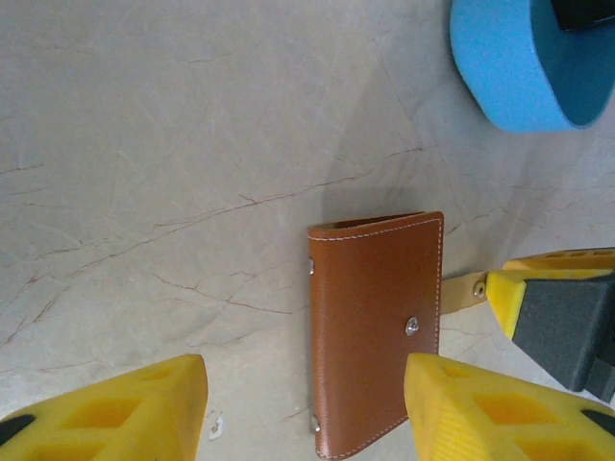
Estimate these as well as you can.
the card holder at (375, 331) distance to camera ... 16.7 cm.
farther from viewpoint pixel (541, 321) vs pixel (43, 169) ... Pixel (541, 321).
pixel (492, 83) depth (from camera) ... 18.4 cm.
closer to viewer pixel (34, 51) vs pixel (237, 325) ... Pixel (34, 51).
